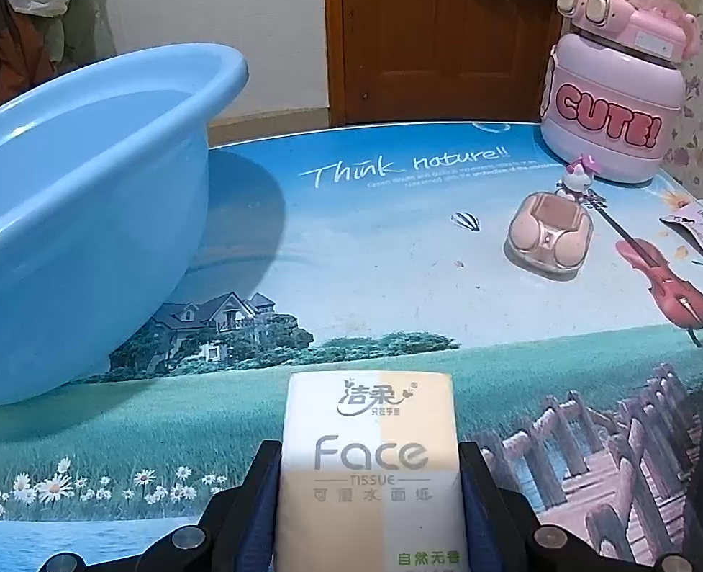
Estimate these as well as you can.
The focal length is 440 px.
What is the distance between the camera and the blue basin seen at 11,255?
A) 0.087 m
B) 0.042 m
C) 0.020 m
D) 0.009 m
A)
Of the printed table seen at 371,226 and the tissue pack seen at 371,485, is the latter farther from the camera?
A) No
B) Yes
A)
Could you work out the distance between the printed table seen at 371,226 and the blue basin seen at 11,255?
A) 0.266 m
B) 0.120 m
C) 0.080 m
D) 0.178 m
D)
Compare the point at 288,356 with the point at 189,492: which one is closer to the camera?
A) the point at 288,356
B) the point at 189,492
B)
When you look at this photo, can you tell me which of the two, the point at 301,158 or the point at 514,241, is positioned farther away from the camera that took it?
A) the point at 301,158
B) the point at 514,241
A)
